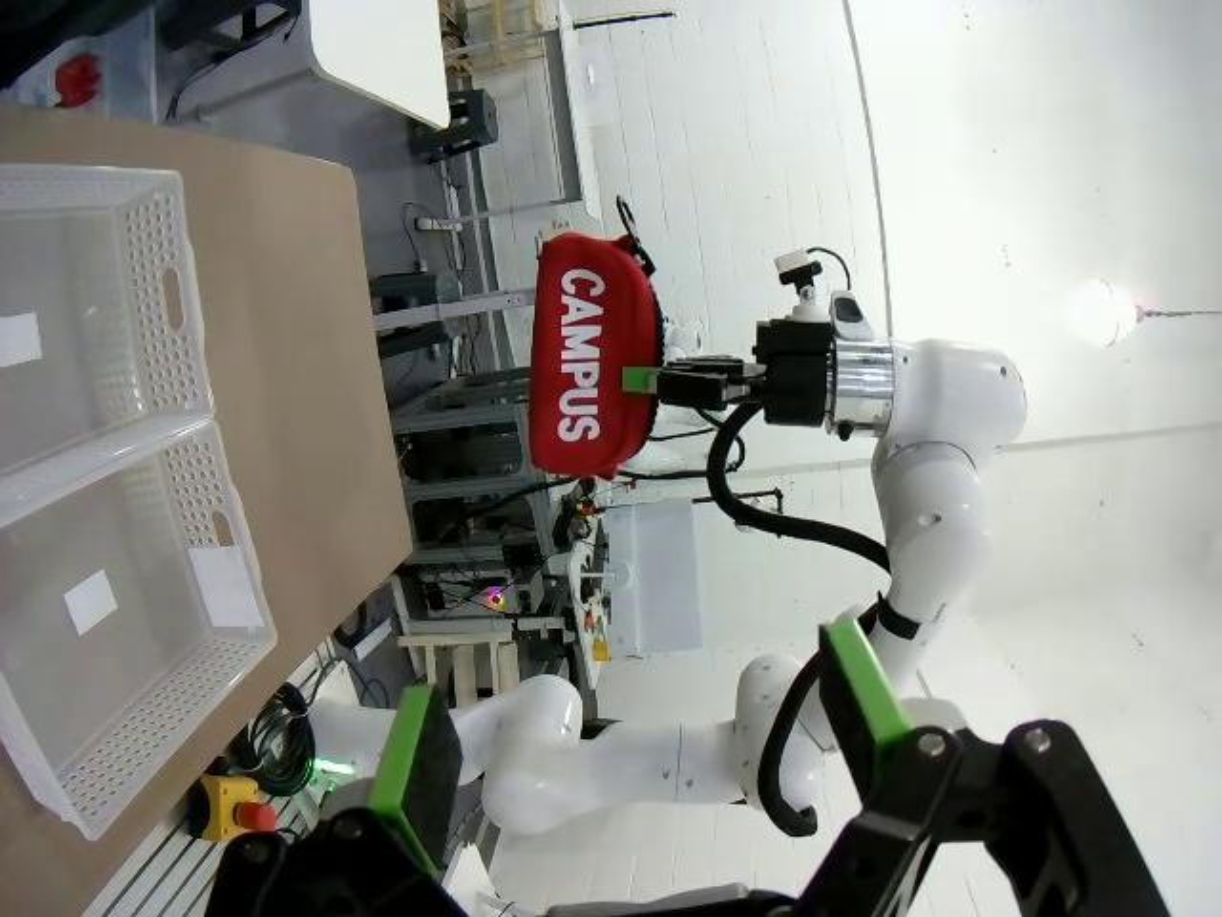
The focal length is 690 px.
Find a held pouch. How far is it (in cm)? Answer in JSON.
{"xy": [590, 354], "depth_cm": 57.9}
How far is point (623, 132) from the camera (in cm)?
387.9
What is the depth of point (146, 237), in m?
0.466
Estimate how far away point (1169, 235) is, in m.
3.375
